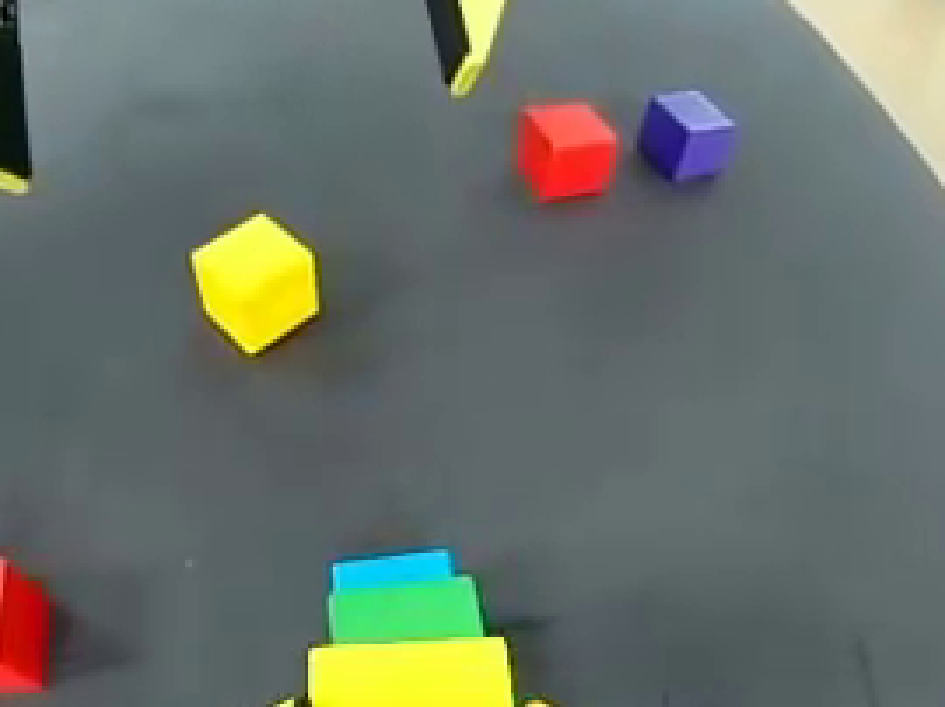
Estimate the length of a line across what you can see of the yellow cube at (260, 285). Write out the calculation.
Actual size ≈ 4.1 cm
Edge pixels: (226, 231), (290, 332)
Size in pixels = sqrt((290 - 226)^2 + (332 - 231)^2) = 120 px
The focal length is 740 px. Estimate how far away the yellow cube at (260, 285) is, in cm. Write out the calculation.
Distance = focal length * actual size / size in pixels = 740 * 4.1 / 120 = 25.3 cm
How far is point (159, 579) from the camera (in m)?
0.206
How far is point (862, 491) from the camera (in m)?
0.235
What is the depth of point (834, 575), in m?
0.218
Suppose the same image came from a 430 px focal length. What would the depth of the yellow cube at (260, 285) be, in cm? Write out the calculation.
Distance = focal length * actual size / size in pixels = 430 * 4.1 / 120 = 14.7 cm
